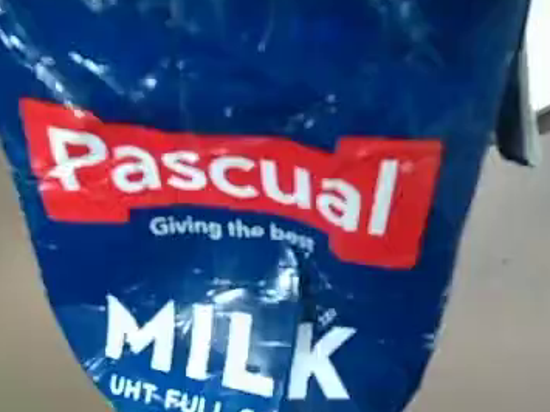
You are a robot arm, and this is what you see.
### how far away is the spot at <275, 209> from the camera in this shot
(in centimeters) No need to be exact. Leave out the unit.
7

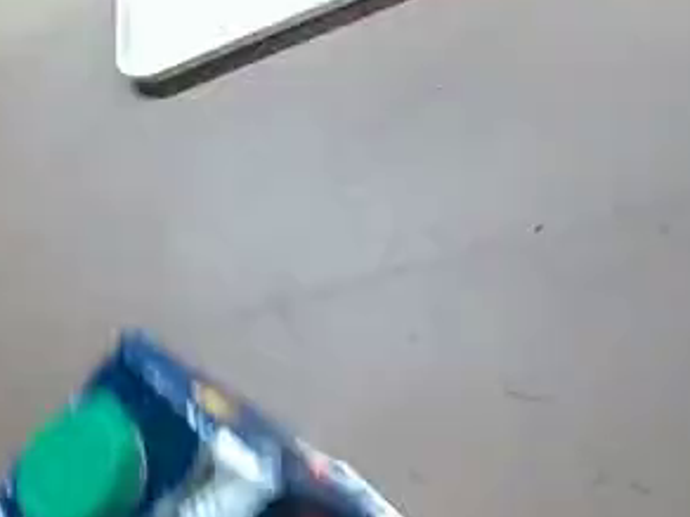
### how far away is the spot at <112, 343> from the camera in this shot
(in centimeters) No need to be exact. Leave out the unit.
50

